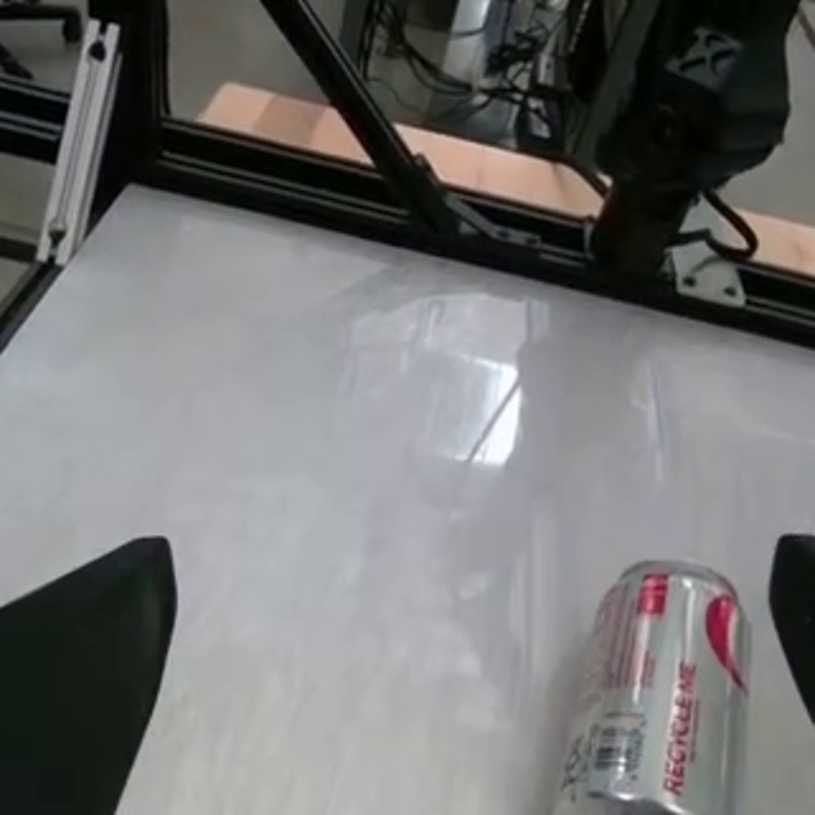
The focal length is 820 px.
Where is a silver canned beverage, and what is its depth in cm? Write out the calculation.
Location: (646, 808)
Edge pixels: (571, 723), (741, 732)
Size in the image = √((741 - 571)² + (732 - 723)²) = 170 px
True size ≈ 6.1 cm
Distance = focal length × true size / size in the image = 820 × 6.1 / 170 = 29.4 cm
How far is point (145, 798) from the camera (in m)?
0.306
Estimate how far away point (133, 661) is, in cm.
9.2
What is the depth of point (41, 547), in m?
0.370
